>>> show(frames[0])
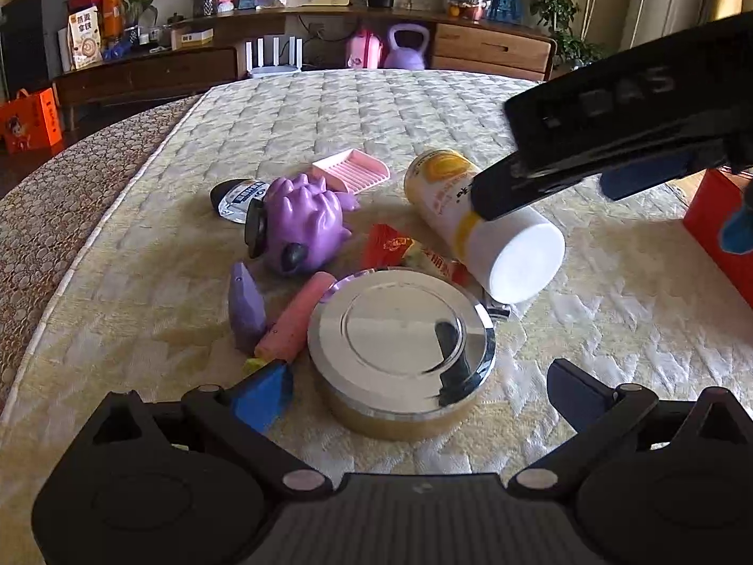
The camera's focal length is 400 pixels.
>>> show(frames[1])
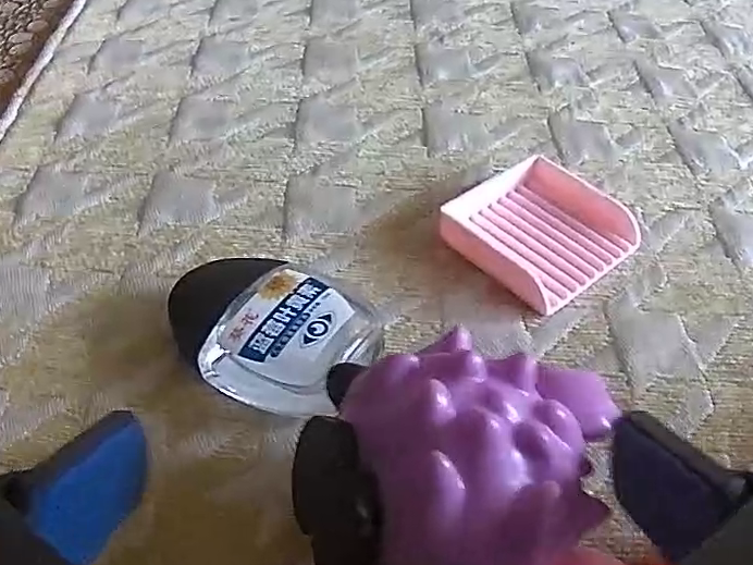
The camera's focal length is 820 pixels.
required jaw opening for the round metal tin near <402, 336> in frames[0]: 0.072 m.
